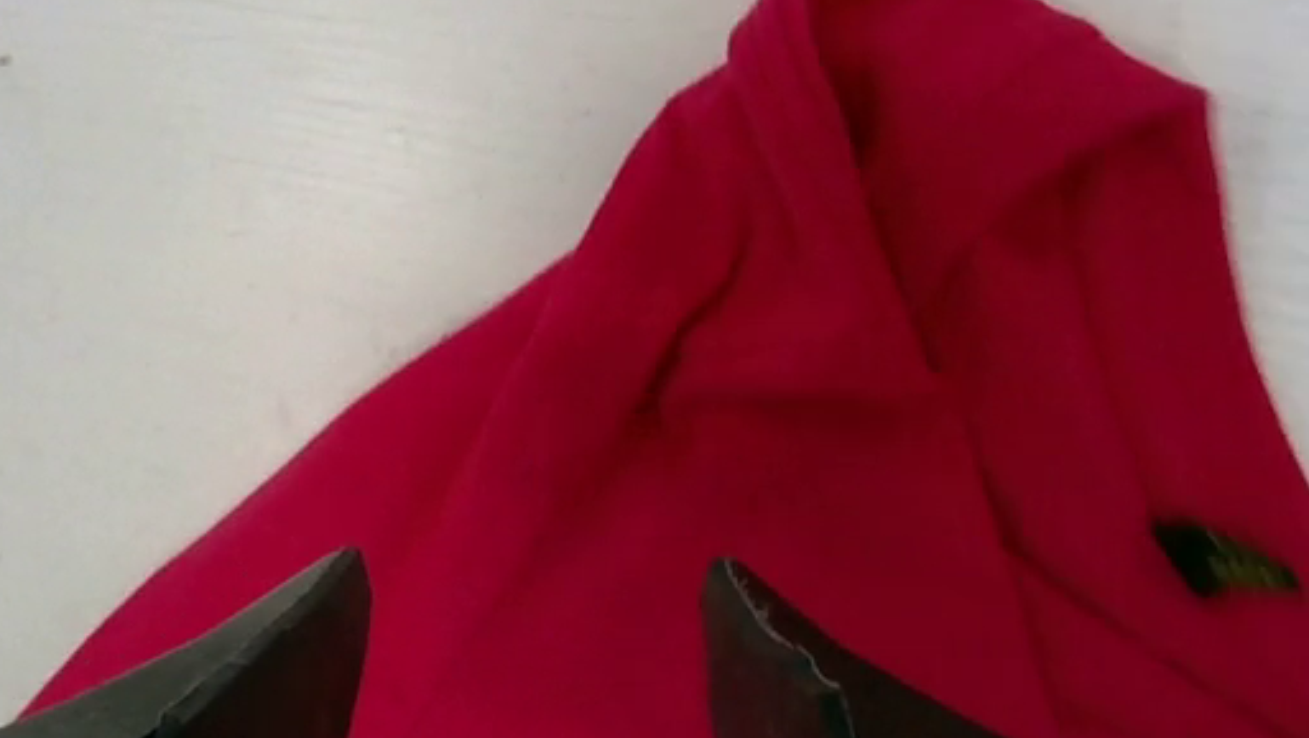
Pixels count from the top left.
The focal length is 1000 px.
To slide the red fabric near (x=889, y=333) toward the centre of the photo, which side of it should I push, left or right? right
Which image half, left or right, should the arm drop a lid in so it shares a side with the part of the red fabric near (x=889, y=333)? right
